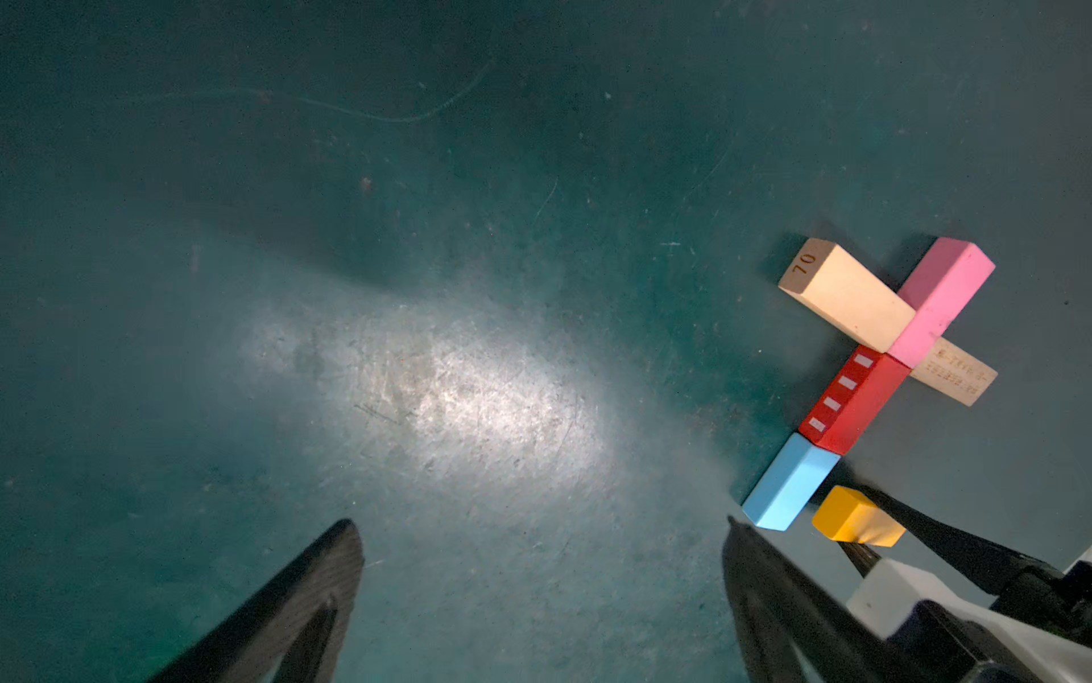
Q: Teleop here, how wide is the red block @ (870, 378) so I can set the jaws, in cm? Just the number.
A: 2.9
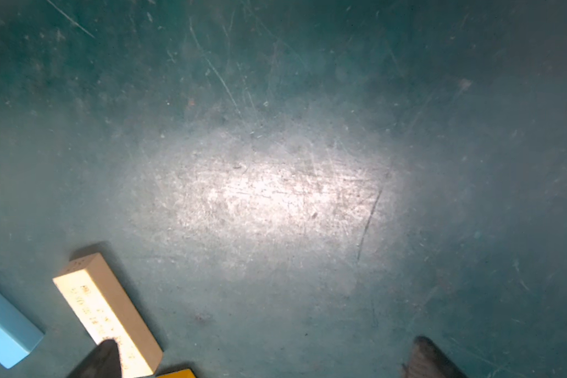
Q: Teleop here, how wide is the plain tan block @ (95, 294) so I can set the jaws, in cm? Just the number.
A: 3.0
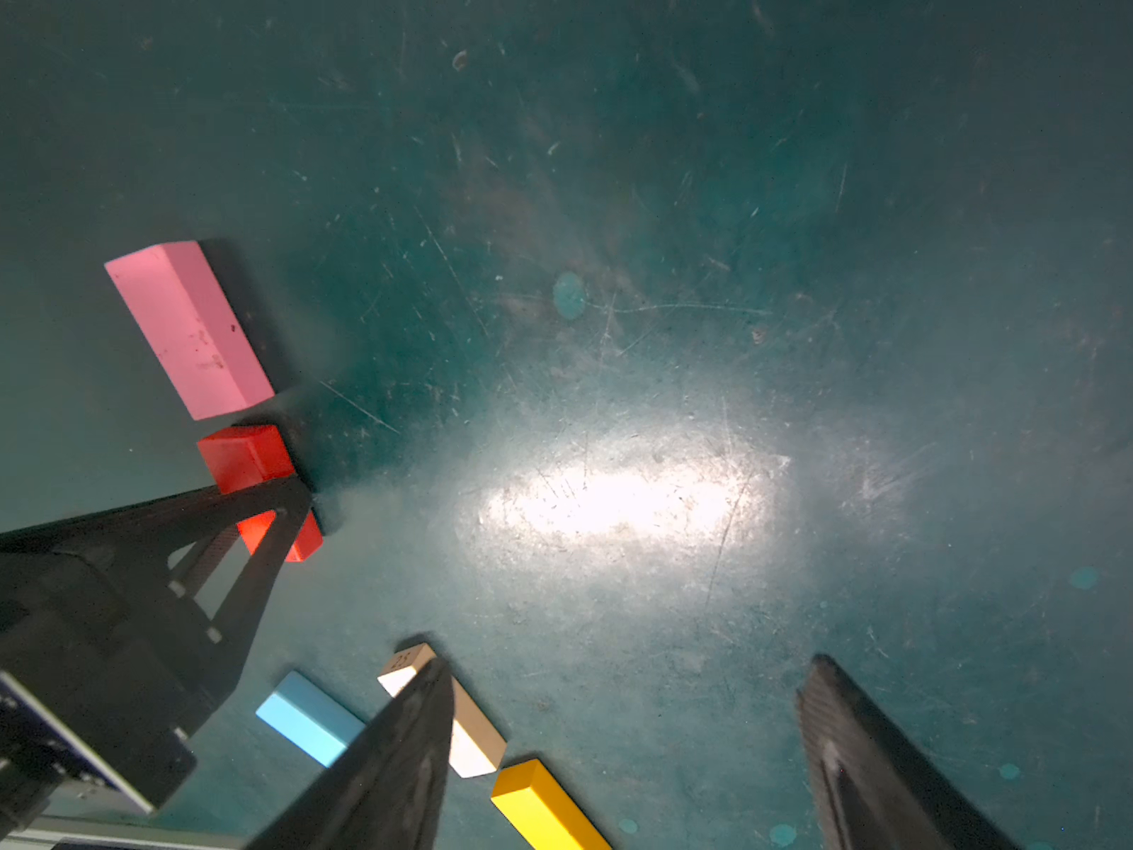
Q: Teleop here, how wide is the pink block @ (164, 278) so I can set the jaws, in cm? Just the number.
A: 3.2
